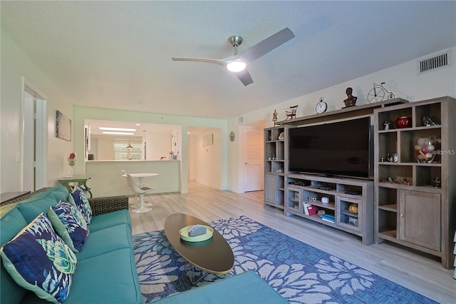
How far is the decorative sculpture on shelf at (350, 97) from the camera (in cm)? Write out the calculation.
Opposite edges: (350, 87), (346, 107)
Actual size: about 32.1 cm
Size in the image = sqrt((350 - 346)^2 + (107 - 87)^2) = 20 px
Focal length: about 200 px
Distance = focal length * actual size / size in the image = 200 * 32.1 / 20 = 321.0 cm
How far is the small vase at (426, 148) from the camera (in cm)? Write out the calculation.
Opposite edges: (428, 137), (428, 162)
Actual size: about 30.0 cm
Size in the image = 162 - 137 = 25 px
Distance = focal length * actual size / size in the image = 200 * 30.0 / 25 = 240.0 cm
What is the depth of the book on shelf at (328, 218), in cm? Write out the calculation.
Opposite edges: (320, 215), (335, 220)
Actual size: about 24.9 cm
Size in the image = sqrt((335 - 320)^2 + (220 - 215)^2) = 16 px
Distance = focal length * actual size / size in the image = 200 * 24.9 / 16 = 311.2 cm
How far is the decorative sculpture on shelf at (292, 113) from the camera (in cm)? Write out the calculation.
Opposite edges: (292, 105), (291, 119)
Actual size: about 28.3 cm
Size in the image = sqrt((292 - 291)^2 + (119 - 105)^2) = 14 px
Distance = focal length * actual size / size in the image = 200 * 28.3 / 14 = 404.3 cm
